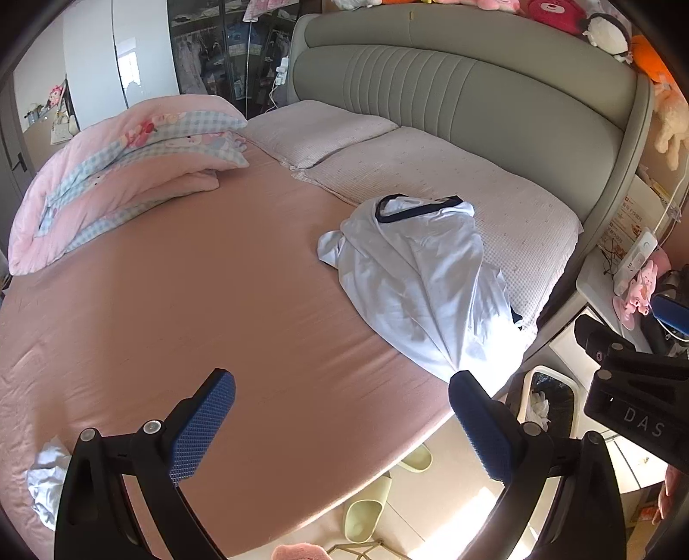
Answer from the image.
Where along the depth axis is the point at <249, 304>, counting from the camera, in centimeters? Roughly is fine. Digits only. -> 44
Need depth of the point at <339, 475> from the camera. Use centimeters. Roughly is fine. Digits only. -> 28
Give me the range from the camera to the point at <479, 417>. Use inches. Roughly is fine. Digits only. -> 3
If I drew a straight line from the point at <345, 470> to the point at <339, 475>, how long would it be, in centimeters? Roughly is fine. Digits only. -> 1
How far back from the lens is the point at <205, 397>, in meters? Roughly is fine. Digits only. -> 0.09
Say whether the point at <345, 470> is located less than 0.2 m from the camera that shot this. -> No.
